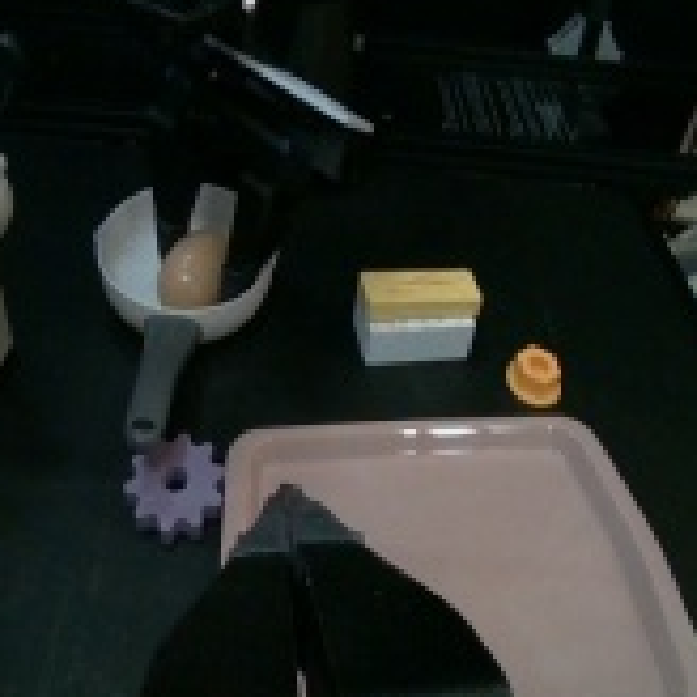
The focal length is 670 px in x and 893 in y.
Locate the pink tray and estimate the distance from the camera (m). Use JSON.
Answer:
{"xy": [473, 558], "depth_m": 0.336}

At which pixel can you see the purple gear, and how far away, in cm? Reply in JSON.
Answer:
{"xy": [184, 486], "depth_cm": 33.9}

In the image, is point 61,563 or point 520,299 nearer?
point 61,563

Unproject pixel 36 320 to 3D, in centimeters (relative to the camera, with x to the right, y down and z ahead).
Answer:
(-19.7, -1.4, 40.4)

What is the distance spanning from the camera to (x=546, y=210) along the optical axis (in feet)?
1.806

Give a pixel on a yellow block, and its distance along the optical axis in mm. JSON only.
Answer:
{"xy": [422, 308], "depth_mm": 412}

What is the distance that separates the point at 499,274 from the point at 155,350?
0.833 feet

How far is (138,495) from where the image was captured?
0.323m

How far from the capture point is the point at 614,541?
1.150 ft

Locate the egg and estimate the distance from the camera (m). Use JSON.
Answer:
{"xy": [193, 269], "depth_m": 0.383}

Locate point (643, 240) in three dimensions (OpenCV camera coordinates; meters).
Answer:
(0.223, -0.060, 0.539)

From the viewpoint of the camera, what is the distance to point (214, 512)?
0.328 metres

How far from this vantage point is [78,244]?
17.99 inches

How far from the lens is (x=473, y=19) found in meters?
0.758

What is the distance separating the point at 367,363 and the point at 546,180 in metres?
0.247

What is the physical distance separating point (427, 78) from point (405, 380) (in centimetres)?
36.2

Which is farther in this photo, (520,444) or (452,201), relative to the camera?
(452,201)

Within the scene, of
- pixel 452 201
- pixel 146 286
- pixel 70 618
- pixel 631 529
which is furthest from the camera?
pixel 452 201

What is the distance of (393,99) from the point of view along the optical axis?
2.170ft

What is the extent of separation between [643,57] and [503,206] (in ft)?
0.950

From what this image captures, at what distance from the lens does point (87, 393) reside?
0.372 metres
